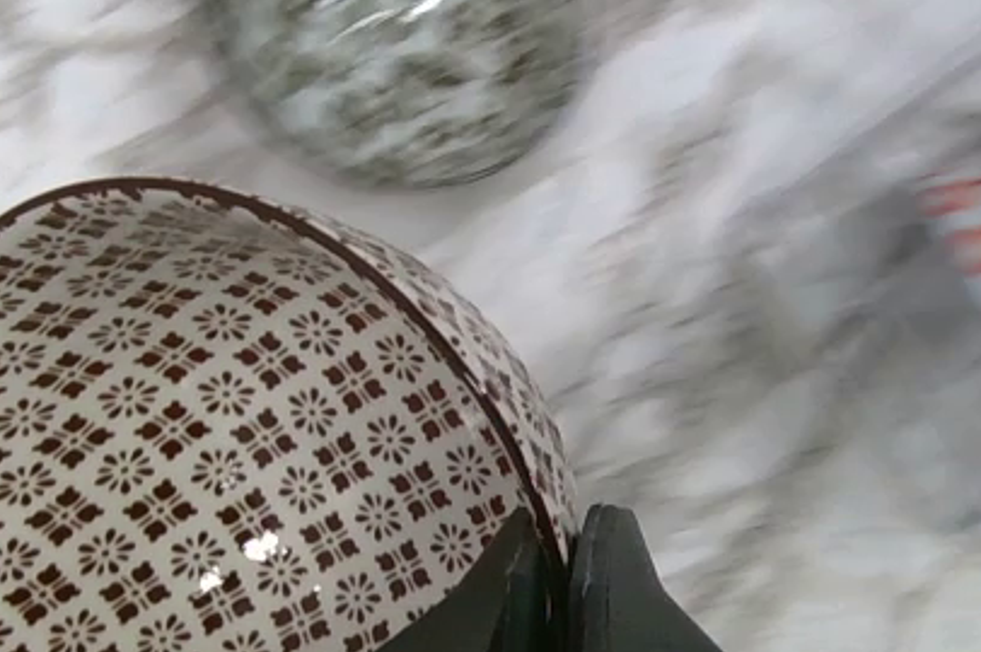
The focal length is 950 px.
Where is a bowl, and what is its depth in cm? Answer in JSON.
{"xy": [390, 10], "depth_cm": 32.7}
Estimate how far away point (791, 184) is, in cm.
38.2
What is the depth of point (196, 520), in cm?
18.1
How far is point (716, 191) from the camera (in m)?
0.372
